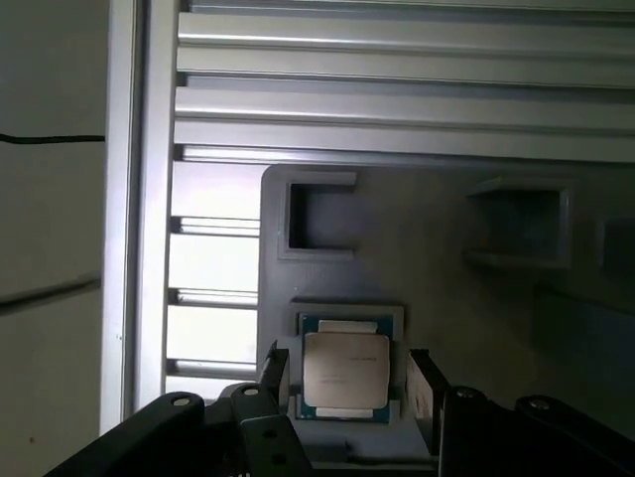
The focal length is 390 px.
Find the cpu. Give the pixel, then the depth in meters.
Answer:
(344, 370), 0.194 meters

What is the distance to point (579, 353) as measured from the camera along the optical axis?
0.164 metres

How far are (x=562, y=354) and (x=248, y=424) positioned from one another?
0.153 m

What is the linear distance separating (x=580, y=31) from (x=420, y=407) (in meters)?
0.211

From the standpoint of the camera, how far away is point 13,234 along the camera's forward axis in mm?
1060

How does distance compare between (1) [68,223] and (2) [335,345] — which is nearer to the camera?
(2) [335,345]

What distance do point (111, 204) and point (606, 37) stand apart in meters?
0.281

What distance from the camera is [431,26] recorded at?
208 mm

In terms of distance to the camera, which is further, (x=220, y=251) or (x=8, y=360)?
(x=8, y=360)

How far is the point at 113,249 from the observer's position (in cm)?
21.6

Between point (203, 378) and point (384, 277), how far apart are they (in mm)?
115

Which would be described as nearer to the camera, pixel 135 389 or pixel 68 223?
pixel 135 389

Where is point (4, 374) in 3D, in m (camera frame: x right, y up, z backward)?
(-0.872, -0.363, -1.077)

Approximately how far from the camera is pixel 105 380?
0.717 ft

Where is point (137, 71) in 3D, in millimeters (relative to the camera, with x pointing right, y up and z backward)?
(-100, 95, -214)

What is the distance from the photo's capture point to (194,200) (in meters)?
0.215

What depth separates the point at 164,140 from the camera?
0.702ft

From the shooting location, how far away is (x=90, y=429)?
1.076 m
